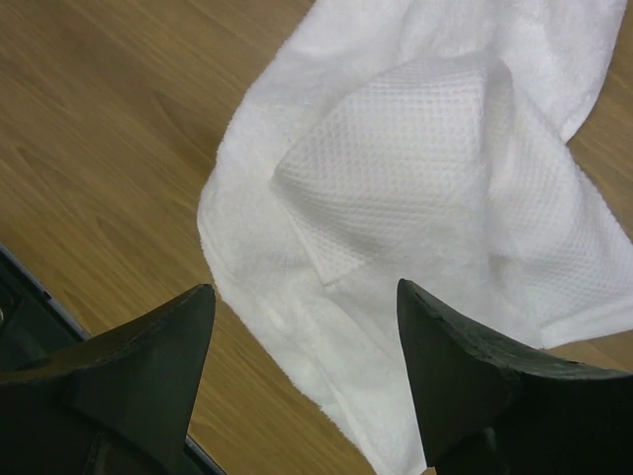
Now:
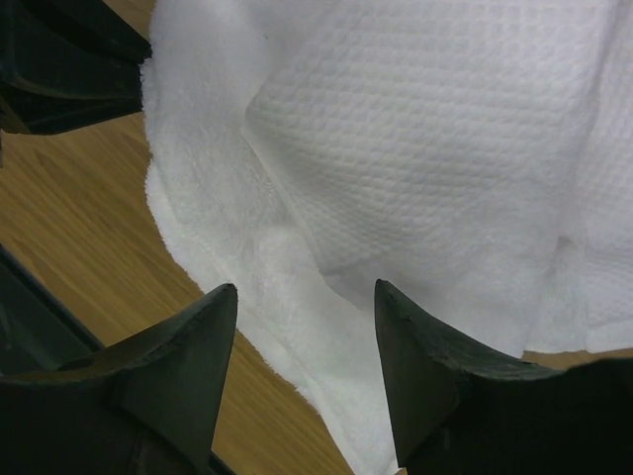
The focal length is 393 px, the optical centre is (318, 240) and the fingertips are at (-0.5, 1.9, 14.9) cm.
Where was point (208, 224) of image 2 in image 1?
[250, 268]
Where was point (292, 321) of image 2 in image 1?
[320, 340]
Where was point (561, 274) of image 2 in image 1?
[510, 286]
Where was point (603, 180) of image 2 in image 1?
[525, 216]
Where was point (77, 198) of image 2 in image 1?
[129, 254]
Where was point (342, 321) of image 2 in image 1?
[356, 335]
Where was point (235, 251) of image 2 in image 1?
[273, 288]
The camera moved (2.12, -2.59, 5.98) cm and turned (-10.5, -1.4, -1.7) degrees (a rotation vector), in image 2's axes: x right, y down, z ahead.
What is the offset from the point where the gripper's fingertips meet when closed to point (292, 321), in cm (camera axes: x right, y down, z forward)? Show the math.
Match in image 1: (320, 340)
Lens distortion: small
Without the rotation = (320, 340) rotated by (10.5, 1.4, 1.7) degrees = (328, 266)
Shift in y = 266 - 321 = -55 px
Pixels from centre = 266 - 240 = 26 px
Depth = (focal length · move down - pixels from centre · move ahead) / shift = (393 · (-2.59) - 26 · 5.98) / (-55) = (-1017.87 - 155.48) / (-55) = -1173.35 / (-55) = 21.3 cm
Right of the camera = (x - centre x) · depth / focal length = (292 - 318) · 21.3 / 393 = -1.4 cm
Down from the camera = (y - centre y) · depth / focal length = (321 - 240) · 21.3 / 393 = 4.4 cm
From the fingertips = (right, down, depth) - fingertips = (-1.4, 4.4, 21.3) - (-0.5, 1.9, 14.9) = (-0.9, 2.5, 6.4) cm
Between the fingers? no
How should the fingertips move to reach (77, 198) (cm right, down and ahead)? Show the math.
Match in image 1: (129, 254)
Lens distortion: small
Without the rotation = (129, 254) rotated by (10.5, 1.4, 1.7) degrees = (139, 176)
Shift in x = 139 - 77 = 62 px
Pixels from centre = 139 - 318 = -179 px
Depth = (focal length · move right - pixels from centre · move ahead) / shift = (393 · 2.12 - (-179) · 5.98) / 62 = (833.16 - (-1070.42)) / 62 = 1903.58 / 62 = 30.7 cm
Right of the camera ≈ -19.1 cm
Down from the camera ≈ -3.3 cm
From the fingertips = (right, down, depth) - fingertips = (-19.1, -3.3, 30.7) - (-0.5, 1.9, 14.9) = (-18.6, -5.2, 15.8) cm
Between the fingers? no
